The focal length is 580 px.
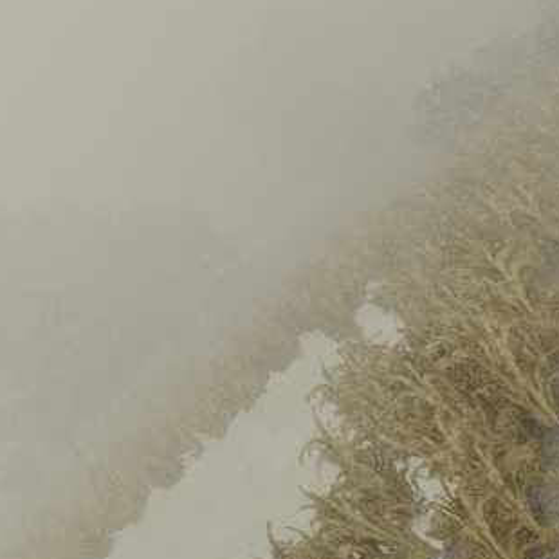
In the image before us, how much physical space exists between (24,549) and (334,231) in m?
26.9

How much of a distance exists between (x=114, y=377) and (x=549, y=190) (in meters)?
27.4

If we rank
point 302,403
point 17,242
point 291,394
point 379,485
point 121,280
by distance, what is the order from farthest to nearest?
point 121,280 > point 17,242 > point 291,394 > point 302,403 > point 379,485

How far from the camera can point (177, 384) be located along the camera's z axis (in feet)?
106

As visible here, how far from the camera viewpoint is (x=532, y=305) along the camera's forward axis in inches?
361

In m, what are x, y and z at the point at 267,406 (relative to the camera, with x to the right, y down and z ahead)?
(-0.52, 4.30, 19.54)

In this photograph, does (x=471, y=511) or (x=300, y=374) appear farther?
(x=300, y=374)

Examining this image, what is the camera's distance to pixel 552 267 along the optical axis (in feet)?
39.6

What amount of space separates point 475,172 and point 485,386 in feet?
41.1

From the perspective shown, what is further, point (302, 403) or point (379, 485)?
point (302, 403)

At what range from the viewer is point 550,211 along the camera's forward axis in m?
12.4

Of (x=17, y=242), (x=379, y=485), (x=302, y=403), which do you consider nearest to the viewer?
(x=379, y=485)

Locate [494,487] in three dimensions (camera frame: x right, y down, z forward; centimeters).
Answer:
(216, 219, 651)

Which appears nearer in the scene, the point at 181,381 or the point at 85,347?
the point at 181,381

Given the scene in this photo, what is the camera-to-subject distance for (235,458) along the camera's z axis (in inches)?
696

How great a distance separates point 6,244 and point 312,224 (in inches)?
1248
